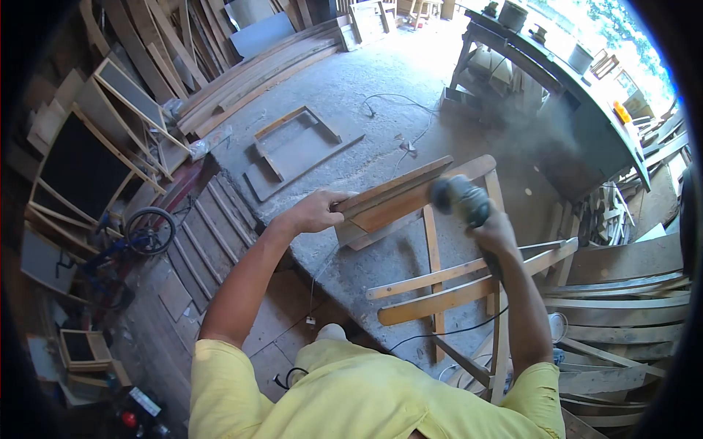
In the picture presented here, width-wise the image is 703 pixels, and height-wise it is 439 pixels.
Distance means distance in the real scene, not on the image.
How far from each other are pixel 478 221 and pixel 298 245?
0.967 m

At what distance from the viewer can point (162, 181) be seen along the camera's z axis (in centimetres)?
146.7

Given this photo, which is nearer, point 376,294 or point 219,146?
point 376,294

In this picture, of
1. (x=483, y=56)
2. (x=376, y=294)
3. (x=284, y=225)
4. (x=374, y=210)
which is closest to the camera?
(x=284, y=225)

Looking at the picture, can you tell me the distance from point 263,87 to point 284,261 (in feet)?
4.928

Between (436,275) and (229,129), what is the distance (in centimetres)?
176.7

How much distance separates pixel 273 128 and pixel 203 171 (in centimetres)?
79.6

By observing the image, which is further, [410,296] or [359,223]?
[410,296]

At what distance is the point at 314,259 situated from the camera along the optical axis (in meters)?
1.172

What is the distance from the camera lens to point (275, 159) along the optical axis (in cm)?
135.0

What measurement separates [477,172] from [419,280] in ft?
1.991

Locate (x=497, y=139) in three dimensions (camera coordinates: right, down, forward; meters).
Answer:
(1.101, -0.629, 1.380)

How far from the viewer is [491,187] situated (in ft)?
1.835

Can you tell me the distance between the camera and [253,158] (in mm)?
1377

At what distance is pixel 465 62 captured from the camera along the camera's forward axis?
1222 millimetres

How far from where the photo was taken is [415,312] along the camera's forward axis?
20.96 inches

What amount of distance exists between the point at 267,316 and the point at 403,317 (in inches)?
43.29

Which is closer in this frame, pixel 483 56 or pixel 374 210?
pixel 374 210

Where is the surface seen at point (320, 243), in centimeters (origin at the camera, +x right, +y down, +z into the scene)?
(-15.9, 10.7, 120.1)

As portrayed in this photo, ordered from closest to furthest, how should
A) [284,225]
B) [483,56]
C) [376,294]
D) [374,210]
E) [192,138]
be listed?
[284,225] → [374,210] → [376,294] → [483,56] → [192,138]

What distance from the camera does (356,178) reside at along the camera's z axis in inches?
51.65

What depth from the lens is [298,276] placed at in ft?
4.608

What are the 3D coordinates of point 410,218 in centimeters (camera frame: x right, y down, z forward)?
(30.1, -2.0, 112.1)
